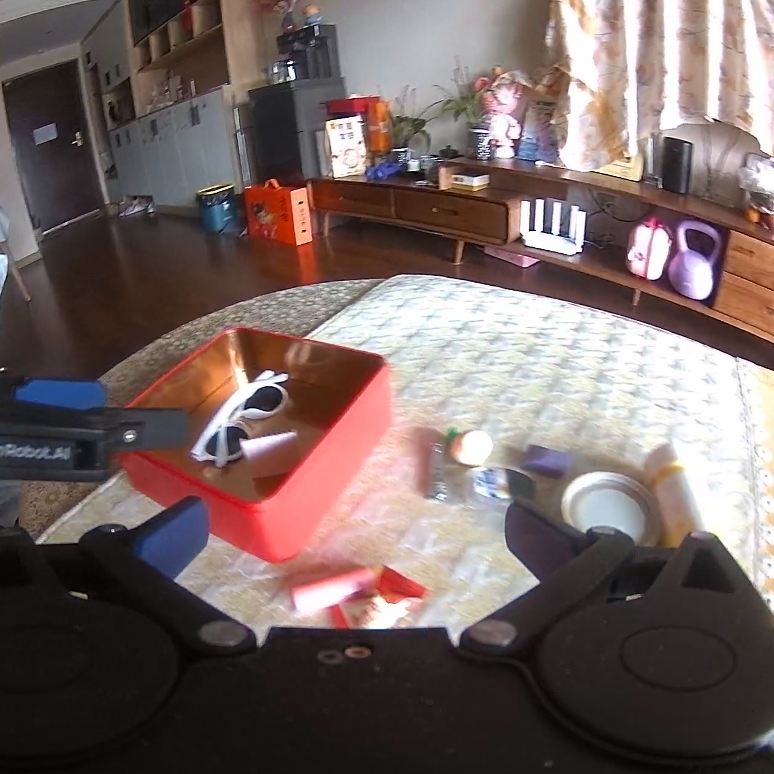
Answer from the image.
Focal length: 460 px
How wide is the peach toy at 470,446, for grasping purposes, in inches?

1.5 inches

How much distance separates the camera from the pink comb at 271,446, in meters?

0.338 meters

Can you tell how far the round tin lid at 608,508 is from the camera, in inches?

11.2 inches

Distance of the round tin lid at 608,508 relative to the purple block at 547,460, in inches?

2.6 inches

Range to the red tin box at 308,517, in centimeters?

30.8 centimeters

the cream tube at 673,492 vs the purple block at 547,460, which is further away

the purple block

